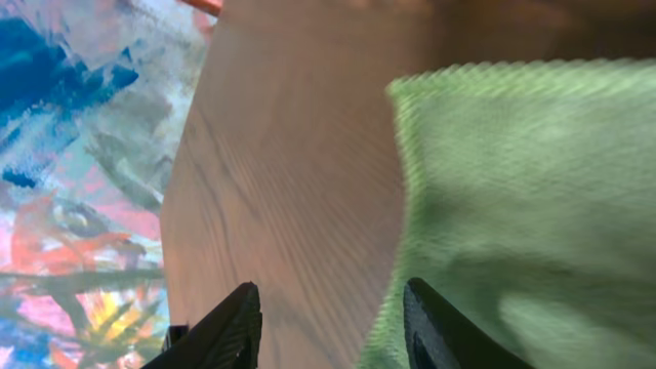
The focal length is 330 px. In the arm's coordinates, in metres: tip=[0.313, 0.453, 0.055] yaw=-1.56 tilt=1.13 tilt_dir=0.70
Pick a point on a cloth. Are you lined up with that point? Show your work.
Cloth: at (527, 136)
Where the gripper would land if lowered straight down: (452, 305)
Offset right in the image: about 0.046 m
Offset up in the image: about 0.049 m
Image right, in the arm's axes = (cos(yaw), sin(yaw)) = (cos(-1.56), sin(-1.56)) = (0.011, -1.000)
Image up, in the arm's axes = (-sin(yaw), cos(yaw)) = (1.000, 0.011)
Move = offset right * image right + offset up * image up = 0.046 * (0.011, -1.000) + 0.049 * (1.000, 0.011) = (0.050, -0.045) m
New position = tip + move = (0.313, 0.453) + (0.050, -0.045) = (0.363, 0.408) m
Length of the move = sqrt(0.050^2 + (-0.045)^2) = 0.067 m
Lined up (within 0.02 m)? 0.067 >= 0.02, so no
